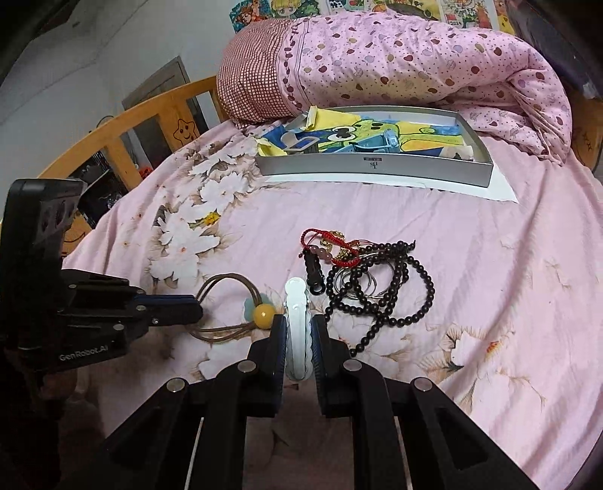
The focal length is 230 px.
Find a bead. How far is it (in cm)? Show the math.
Position in the image: (264, 316)
Edge pixels: (258, 328), (267, 304)
Span in pixels = sqrt((267 - 258)^2 + (328 - 304)^2) = 26 px
Actual span: about 1.9 cm
Distance from the camera = focal length * actual span / span in pixels = 230 * 1.9 / 26 = 16.8 cm
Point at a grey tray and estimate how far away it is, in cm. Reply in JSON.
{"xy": [377, 168], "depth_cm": 27.0}
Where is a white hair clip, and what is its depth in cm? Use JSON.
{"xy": [298, 324], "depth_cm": 12.0}
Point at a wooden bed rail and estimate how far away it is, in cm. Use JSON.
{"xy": [143, 112], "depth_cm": 40.5}
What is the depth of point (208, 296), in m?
0.201
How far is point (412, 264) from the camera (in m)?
0.174
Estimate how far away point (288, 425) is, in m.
0.115
